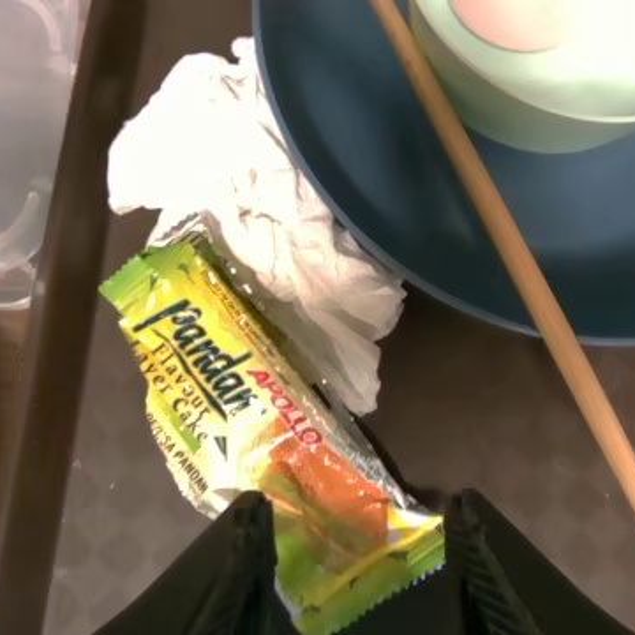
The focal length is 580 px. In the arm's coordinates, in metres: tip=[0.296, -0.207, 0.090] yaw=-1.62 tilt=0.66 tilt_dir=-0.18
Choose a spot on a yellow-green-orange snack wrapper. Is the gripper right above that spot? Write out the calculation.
Yellow-green-orange snack wrapper: at (249, 433)
Spot straight below the gripper: (320, 477)
Error right in the picture ≈ -0.023 m
Error up in the picture ≈ 0.014 m
Picture right, in the arm's axes = (cos(yaw), sin(yaw)) = (cos(-1.62), sin(-1.62)) = (-0.049, -0.999)
Picture up, in the arm's axes = (-sin(yaw), cos(yaw)) = (0.999, -0.049)
Move = error right * picture right + error up * picture up = -0.023 * (-0.049, -0.999) + 0.014 * (0.999, -0.049) = (0.015, 0.022) m
Target = tip + move = (0.296, -0.207) + (0.015, 0.022) = (0.311, -0.185) m
Length of the move = sqrt(0.015^2 + 0.022^2) = 0.027 m
Lined up (within 0.02 m)? 0.027 >= 0.02, so no
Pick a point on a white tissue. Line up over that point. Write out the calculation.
White tissue: at (198, 152)
Spot straight below the gripper: (320, 477)
Error right in the picture ≈ -0.042 m
Error up in the picture ≈ 0.101 m
Picture right, in the arm's axes = (cos(yaw), sin(yaw)) = (cos(-1.62), sin(-1.62)) = (-0.049, -0.999)
Picture up, in the arm's axes = (-sin(yaw), cos(yaw)) = (0.999, -0.049)
Move = error right * picture right + error up * picture up = -0.042 * (-0.049, -0.999) + 0.101 * (0.999, -0.049) = (0.103, 0.037) m
Target = tip + move = (0.296, -0.207) + (0.103, 0.037) = (0.399, -0.170) m
Length of the move = sqrt(0.103^2 + 0.037^2) = 0.109 m
Lined up before moving (within 0.02 m)? 0.109 >= 0.02, so no
